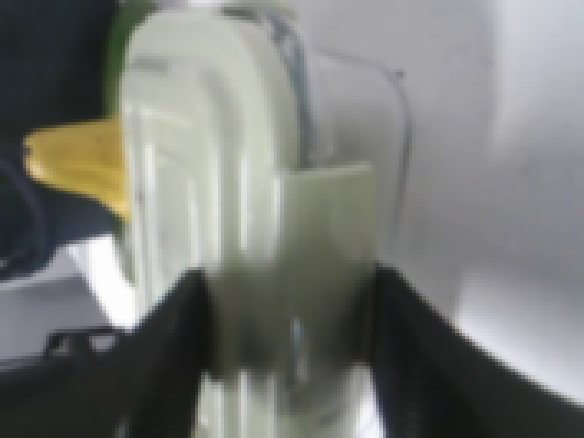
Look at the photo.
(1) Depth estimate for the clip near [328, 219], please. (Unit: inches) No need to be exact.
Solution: About 4 inches.
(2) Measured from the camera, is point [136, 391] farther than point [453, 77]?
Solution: No.
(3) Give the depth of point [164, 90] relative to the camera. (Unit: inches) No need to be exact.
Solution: About 4 inches.
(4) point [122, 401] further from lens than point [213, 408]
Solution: No.
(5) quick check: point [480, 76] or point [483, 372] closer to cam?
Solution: Point [483, 372].
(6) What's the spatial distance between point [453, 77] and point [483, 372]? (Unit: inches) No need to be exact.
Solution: About 3 inches.
